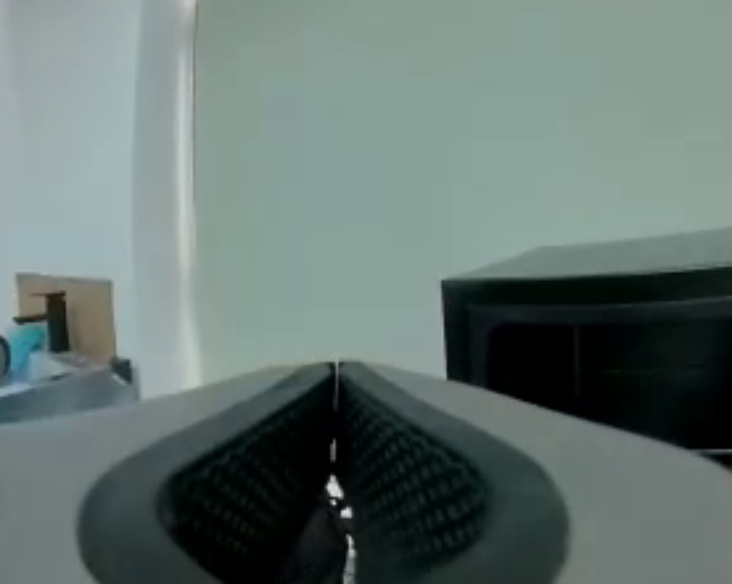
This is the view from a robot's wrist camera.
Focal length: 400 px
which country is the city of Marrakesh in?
Marrakesh is in Morocco.

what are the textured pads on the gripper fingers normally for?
They give the fingers extra grip so objects don't slip.

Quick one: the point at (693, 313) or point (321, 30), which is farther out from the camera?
Measured from the camera, the farther of point (321, 30) and the point at (693, 313) is point (321, 30).

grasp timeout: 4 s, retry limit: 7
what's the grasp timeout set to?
The grasp timeout is 4 s.

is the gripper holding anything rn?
No, it doesn't appear to be holding anything; the fingertips are together or nearly so.

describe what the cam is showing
A closed or nearly closed two-finger gripper with dark textured pads faces a pale greenish wall, with a dark box-like unit on the right and some clutter by a brown panel on the left.

